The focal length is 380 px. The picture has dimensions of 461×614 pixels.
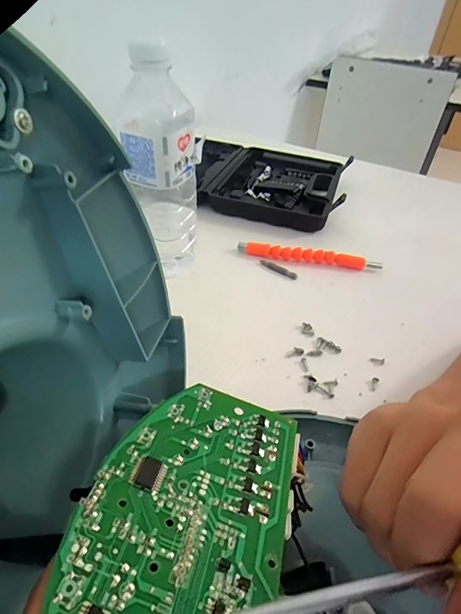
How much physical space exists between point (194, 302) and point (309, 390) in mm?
144

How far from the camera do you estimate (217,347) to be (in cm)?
34.8

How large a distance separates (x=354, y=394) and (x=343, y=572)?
140mm

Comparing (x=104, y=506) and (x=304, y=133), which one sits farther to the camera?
(x=304, y=133)

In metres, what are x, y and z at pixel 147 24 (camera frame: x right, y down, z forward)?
(-0.310, -1.053, 1.412)

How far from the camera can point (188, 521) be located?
153 millimetres

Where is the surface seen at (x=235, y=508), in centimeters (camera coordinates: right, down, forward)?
(0.2, 8.6, 16.2)

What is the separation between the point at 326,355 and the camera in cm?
34.3

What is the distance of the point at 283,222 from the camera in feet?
1.649

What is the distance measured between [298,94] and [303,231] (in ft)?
3.236

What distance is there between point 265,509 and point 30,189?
16.2 centimetres

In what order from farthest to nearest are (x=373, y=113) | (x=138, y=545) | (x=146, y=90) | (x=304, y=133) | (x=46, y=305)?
(x=304, y=133) > (x=373, y=113) > (x=146, y=90) > (x=46, y=305) > (x=138, y=545)

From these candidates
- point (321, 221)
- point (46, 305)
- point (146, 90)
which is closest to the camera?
point (46, 305)

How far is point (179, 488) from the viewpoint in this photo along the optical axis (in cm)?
16.2

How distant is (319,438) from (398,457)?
0.350 ft

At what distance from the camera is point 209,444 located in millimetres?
183

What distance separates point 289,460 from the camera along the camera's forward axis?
7.47 inches

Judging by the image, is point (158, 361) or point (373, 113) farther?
point (373, 113)

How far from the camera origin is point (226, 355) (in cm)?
34.1

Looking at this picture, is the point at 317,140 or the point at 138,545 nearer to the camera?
the point at 138,545

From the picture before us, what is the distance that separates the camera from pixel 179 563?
0.141 metres

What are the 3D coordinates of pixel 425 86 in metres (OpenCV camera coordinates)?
(0.569, -0.645, 1.106)

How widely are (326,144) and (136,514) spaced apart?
1491 mm
